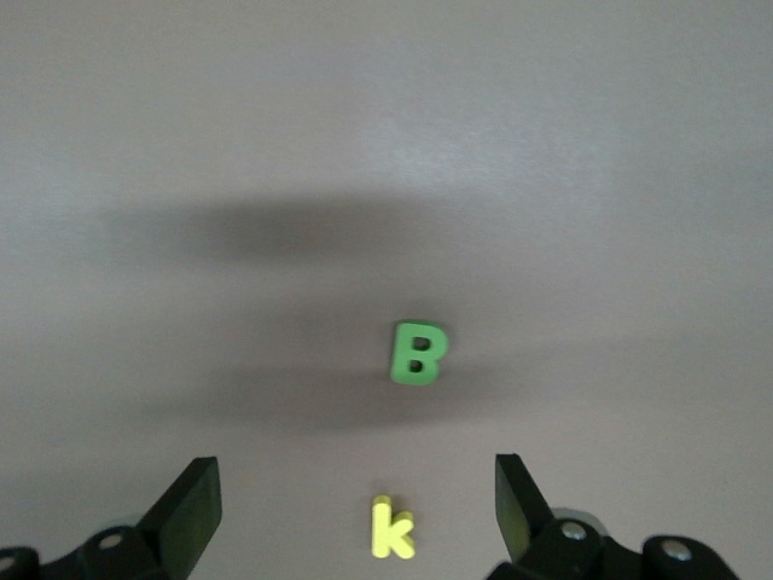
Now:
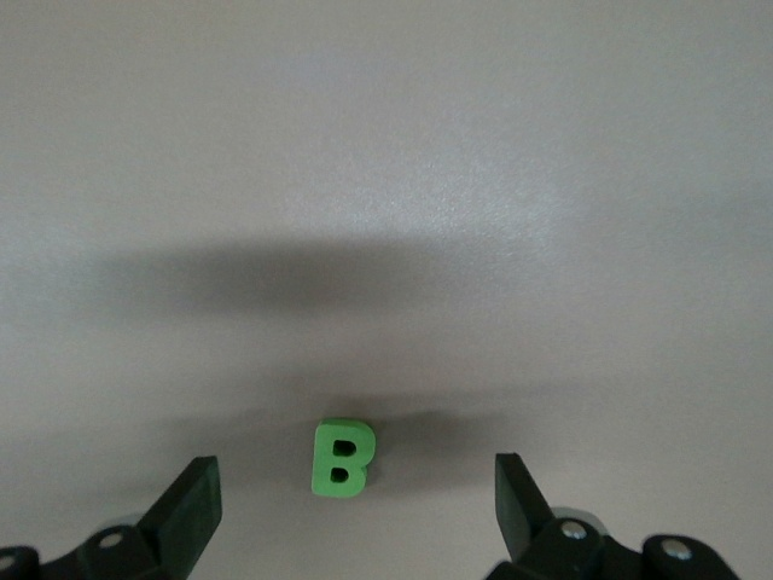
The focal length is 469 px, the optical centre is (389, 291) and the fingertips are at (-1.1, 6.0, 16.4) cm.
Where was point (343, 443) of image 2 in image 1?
[420, 339]
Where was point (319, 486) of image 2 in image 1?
[397, 374]
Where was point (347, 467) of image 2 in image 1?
[422, 359]
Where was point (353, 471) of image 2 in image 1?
[427, 364]
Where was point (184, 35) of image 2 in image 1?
out of view
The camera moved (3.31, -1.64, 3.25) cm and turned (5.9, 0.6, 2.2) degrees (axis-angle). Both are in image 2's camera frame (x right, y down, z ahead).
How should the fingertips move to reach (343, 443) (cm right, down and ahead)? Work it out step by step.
Same point in image 1: (420, 339)
Lens distortion: small
Corrected for the turn = (420, 339) rotated by (-5.9, -0.6, -2.2) degrees = (418, 387)
Shift in x = 418 - 343 = 75 px
Pixels from centre = 418 - 389 = 29 px
Depth = (focal length * move right - pixels from centre * move ahead) / shift = (469 * 3.31 - 29 * 3.25) / 75 = (1552.39 - 94.25) / 75 = 1458.14 / 75 = 19.4 cm
Right of the camera = (x - centre x) * depth / focal length = (343 - 389) * 19.4 / 469 = -1.9 cm
Down from the camera = (y - centre y) * depth / focal length = (443 - 291) * 19.4 / 469 = 6.3 cm
Offset = (right, down, depth) - fingertips = (-1.9, 6.3, 19.4) - (-1.1, 6.0, 16.4) = (-0.8, 0.3, 3.0) cm
Would closing now pinch that exact spot? no
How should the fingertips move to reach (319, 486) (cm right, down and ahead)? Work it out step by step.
Same point in image 1: (397, 374)
Lens distortion: small
Corrected for the turn = (397, 374) rotated by (-5.9, -0.6, -2.2) degrees = (396, 425)
Shift in x = 396 - 319 = 77 px
Pixels from centre = 396 - 389 = 7 px
Depth = (focal length * move right - pixels from centre * move ahead) / shift = (469 * 3.31 - 7 * 3.25) / 77 = (1552.39 - 22.75) / 77 = 1529.64 / 77 = 19.9 cm
Right of the camera = (x - centre x) * depth / focal length = (319 - 389) * 19.9 / 469 = -3.0 cm
Down from the camera = (y - centre y) * depth / focal length = (486 - 291) * 19.9 / 469 = 8.3 cm
Offset = (right, down, depth) - fingertips = (-3.0, 8.3, 19.9) - (-1.1, 6.0, 16.4) = (-1.9, 2.3, 3.5) cm
Would closing now pinch that exact spot? no
